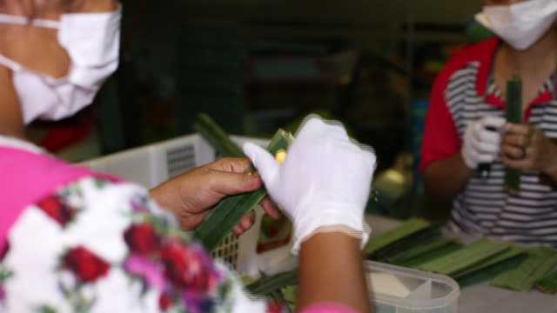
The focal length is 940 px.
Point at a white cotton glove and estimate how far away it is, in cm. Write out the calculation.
Location: (318, 181)
Edges: (249, 143), (367, 236)
Size in pixels = sqrt((367 - 249)^2 + (236 - 143)^2) = 150 px
Actual size: about 16.0 cm
Depth = focal length * actual size / size in pixels = 940 * 16.0 / 150 = 100.3 cm
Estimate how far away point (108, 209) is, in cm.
86.9
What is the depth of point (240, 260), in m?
1.358
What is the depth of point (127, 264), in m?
0.865
